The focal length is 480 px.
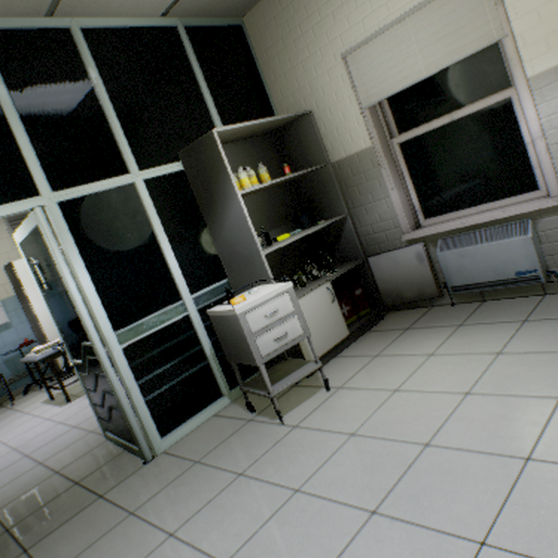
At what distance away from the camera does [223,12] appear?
4.46 meters

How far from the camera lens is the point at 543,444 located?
6.97 ft

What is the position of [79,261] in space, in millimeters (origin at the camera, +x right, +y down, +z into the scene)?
(-1423, -132, 3419)

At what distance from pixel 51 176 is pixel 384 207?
282cm

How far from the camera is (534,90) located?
326cm

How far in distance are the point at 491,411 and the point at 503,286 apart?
1.60 metres

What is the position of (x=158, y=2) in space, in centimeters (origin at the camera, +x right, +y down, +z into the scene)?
(-98, -226, 383)

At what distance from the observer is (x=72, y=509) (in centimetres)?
329

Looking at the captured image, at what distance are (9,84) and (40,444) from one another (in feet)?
11.7

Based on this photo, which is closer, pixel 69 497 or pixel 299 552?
pixel 299 552

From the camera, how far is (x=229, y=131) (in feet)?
12.6

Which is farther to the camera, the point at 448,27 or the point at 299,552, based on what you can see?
the point at 448,27

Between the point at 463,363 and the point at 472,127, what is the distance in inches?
75.1

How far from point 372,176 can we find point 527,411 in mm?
2620

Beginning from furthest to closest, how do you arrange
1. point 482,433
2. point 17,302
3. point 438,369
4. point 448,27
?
point 17,302
point 448,27
point 438,369
point 482,433

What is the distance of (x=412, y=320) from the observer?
4.32 m

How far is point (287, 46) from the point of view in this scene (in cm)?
452

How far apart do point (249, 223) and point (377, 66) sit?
172cm

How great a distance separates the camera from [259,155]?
4598mm

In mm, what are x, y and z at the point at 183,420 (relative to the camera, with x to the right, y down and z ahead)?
(-750, 1110, 3811)

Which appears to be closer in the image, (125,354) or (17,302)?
(125,354)

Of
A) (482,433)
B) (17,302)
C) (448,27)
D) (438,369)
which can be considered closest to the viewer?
(482,433)

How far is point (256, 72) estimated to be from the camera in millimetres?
4828
